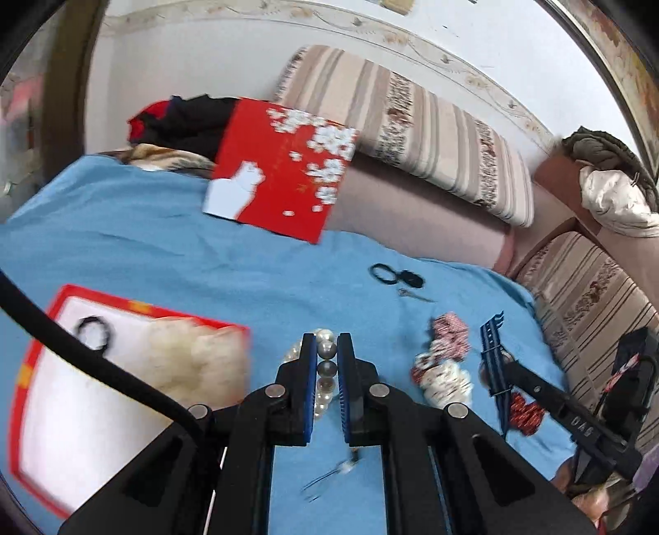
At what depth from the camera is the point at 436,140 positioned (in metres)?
0.485

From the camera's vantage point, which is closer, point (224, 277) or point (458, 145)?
point (224, 277)

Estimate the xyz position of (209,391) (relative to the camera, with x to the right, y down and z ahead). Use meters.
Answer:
(-0.109, 0.106, 0.197)

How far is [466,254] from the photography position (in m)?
0.634

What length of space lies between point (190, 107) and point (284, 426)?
0.784 m

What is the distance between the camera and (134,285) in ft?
0.876

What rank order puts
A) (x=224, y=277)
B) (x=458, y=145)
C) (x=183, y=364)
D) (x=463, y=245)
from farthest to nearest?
(x=463, y=245) > (x=458, y=145) > (x=224, y=277) > (x=183, y=364)

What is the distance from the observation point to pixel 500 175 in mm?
524

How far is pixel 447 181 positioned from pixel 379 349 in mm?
400

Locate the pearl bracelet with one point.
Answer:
(325, 362)

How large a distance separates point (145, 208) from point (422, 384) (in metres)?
0.562

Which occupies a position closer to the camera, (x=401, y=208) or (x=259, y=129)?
(x=259, y=129)

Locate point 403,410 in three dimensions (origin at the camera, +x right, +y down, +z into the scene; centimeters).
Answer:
(2.4, 4.2, 6.9)

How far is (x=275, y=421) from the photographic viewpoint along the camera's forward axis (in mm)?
71

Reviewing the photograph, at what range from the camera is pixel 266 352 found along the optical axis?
28.5 centimetres

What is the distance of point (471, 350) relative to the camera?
1.307 feet

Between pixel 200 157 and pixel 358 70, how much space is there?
43.1 cm

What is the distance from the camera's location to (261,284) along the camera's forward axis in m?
0.357
